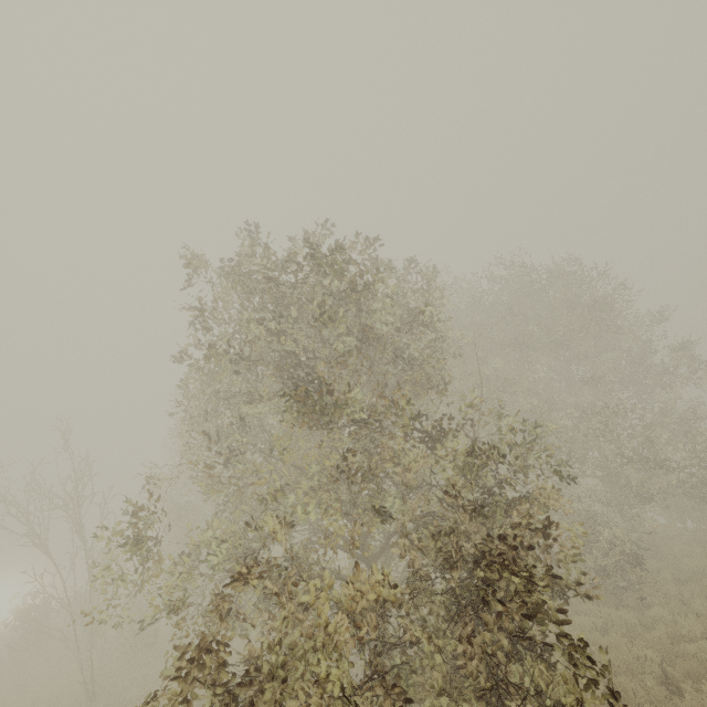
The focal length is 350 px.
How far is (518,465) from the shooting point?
7.68 meters

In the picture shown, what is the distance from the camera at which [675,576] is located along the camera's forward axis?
13.2 meters

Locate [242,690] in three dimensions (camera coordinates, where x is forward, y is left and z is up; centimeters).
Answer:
(396, 124, -378)

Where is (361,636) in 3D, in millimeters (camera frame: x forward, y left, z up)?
(3916, -92, -3139)

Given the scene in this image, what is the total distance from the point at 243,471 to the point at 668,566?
668 inches

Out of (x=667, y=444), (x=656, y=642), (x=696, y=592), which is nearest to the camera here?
(x=656, y=642)

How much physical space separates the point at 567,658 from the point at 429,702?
176cm

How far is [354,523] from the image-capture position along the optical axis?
526 centimetres

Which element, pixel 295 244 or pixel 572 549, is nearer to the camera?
pixel 572 549

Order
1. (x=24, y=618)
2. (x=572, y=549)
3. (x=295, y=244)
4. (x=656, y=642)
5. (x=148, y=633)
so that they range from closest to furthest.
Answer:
1. (x=572, y=549)
2. (x=295, y=244)
3. (x=656, y=642)
4. (x=148, y=633)
5. (x=24, y=618)

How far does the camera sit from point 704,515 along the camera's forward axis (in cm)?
1689

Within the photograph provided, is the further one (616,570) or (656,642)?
(616,570)

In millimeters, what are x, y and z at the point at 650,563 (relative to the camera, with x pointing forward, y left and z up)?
(13977, -11727, -8320)

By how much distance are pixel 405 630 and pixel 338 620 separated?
6.49ft

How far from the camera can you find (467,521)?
6.63 metres

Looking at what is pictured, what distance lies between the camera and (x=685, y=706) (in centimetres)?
779

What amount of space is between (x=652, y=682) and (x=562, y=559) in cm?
667

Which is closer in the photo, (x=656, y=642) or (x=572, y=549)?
(x=572, y=549)

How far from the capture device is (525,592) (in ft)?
13.9

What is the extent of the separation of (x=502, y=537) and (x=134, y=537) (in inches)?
239

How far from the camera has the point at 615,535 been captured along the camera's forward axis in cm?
1290

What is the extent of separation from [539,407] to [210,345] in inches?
566

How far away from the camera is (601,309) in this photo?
1548cm
